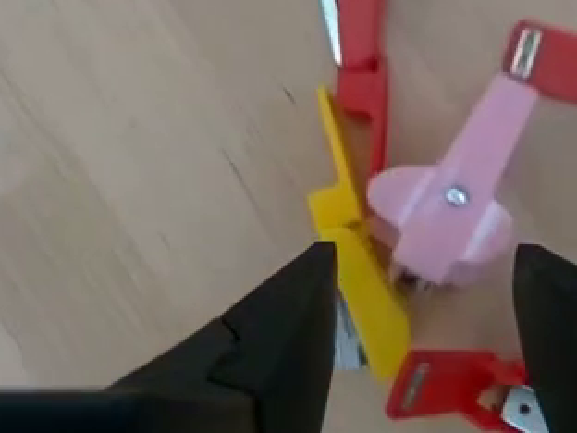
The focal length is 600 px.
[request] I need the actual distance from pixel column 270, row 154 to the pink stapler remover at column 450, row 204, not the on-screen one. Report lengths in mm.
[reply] Measured in 3D, the distance from pixel column 270, row 154 to the pink stapler remover at column 450, row 204 is 60 mm.
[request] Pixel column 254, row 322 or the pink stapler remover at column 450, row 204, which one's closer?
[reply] For the pink stapler remover at column 450, row 204 versus pixel column 254, row 322, closer to the camera is pixel column 254, row 322.
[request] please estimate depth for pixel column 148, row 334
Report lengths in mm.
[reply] The picture puts pixel column 148, row 334 at a depth of 175 mm.
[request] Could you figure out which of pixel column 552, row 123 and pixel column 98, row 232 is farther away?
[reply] Between pixel column 552, row 123 and pixel column 98, row 232, the one lying at greater depth is pixel column 98, row 232.
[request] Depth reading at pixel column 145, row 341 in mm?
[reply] Pixel column 145, row 341 lies at roughly 175 mm from the camera.
